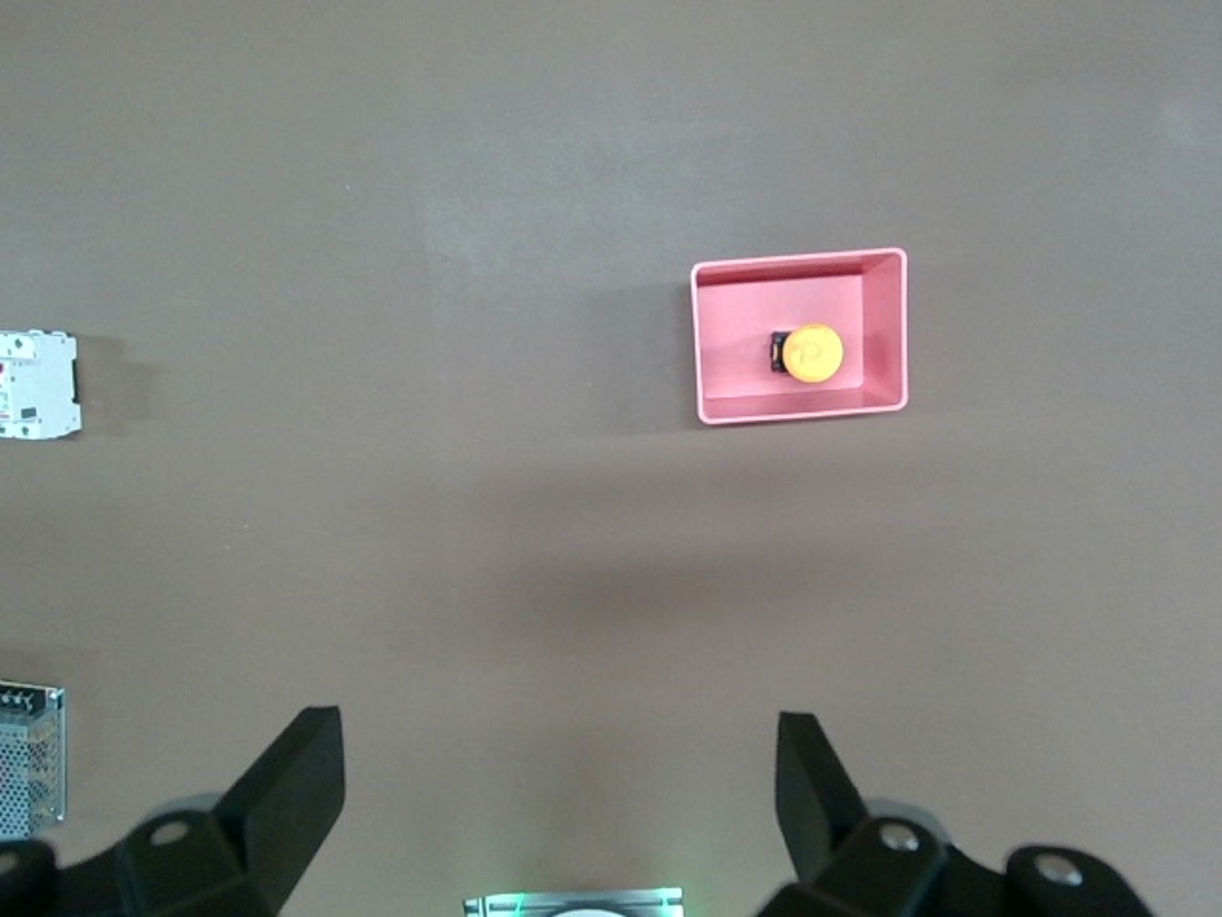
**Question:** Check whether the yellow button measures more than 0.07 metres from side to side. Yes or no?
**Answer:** No.

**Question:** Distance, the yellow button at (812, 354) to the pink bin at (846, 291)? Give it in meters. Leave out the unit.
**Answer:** 0.103

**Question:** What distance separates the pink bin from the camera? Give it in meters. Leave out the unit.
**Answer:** 0.561

